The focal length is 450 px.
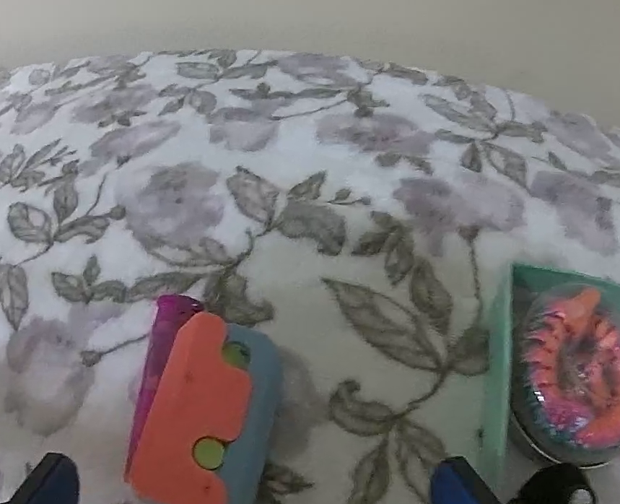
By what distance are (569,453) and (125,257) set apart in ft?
0.718

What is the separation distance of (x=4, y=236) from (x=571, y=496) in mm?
315

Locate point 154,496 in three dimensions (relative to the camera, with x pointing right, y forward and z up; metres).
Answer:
(-0.047, 0.115, -0.074)

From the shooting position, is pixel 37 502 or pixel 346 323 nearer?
pixel 37 502

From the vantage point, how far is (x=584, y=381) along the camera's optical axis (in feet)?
0.448

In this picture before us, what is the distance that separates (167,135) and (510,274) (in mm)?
231

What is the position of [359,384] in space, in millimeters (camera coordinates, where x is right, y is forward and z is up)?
(20, 167, -51)

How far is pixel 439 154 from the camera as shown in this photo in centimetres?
26.3

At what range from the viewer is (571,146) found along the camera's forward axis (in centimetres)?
28.0

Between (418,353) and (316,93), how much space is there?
0.215 meters

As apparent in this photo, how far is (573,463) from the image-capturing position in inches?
5.04

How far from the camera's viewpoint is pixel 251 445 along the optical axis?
13.7 centimetres

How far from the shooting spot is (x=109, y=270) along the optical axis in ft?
0.686

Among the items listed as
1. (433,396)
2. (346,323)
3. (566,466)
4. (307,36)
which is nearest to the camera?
(566,466)

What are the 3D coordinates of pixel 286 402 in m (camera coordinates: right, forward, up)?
(-0.009, 0.162, -0.057)

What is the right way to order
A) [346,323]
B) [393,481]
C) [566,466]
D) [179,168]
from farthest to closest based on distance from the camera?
1. [179,168]
2. [346,323]
3. [393,481]
4. [566,466]

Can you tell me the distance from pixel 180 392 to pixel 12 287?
14.2 cm

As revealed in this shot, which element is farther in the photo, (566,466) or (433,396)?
(433,396)

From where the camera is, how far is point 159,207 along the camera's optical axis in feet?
0.778

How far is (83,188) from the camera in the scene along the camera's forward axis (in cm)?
25.7

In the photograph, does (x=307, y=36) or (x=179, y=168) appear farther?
(x=307, y=36)

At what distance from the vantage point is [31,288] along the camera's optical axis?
203 mm

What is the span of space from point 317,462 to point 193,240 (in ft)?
0.412
